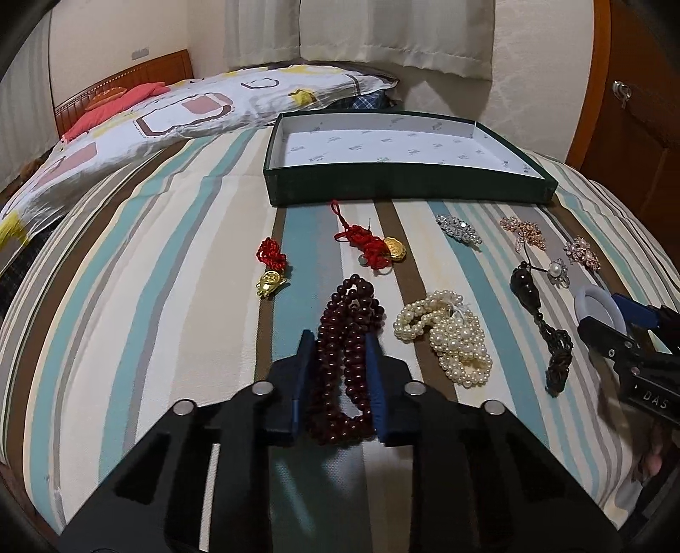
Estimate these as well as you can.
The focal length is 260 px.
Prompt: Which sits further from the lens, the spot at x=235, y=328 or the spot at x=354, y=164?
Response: The spot at x=354, y=164

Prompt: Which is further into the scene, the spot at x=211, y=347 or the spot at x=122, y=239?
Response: The spot at x=122, y=239

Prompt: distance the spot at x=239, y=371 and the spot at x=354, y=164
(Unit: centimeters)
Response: Approx. 16.4 cm

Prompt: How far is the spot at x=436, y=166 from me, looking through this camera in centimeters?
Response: Approx. 19.7 cm

